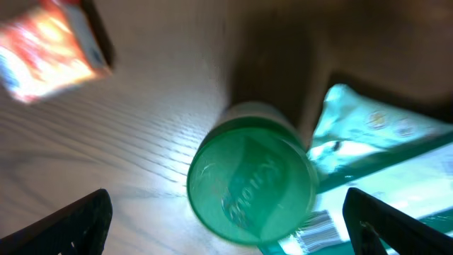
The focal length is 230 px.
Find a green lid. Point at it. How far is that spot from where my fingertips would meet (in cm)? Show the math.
Where the fingertips would meet: pixel (223, 210), depth ≈ 9.5 cm
Green lid: pixel (252, 179), depth ≈ 11.1 cm
Forward = object depth − fingertip depth = 11.1 − 9.5 = 1.6 cm
Right of the fingertips ≈ 1.4 cm
Down from the fingertips ≈ -0.9 cm
Distance = √(forward² + right² + down²) = √(1.6² + 1.4² + (-0.9)²) = 2.3 cm
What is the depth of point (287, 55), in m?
0.175
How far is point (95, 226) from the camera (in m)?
0.083
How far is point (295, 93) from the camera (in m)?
0.181
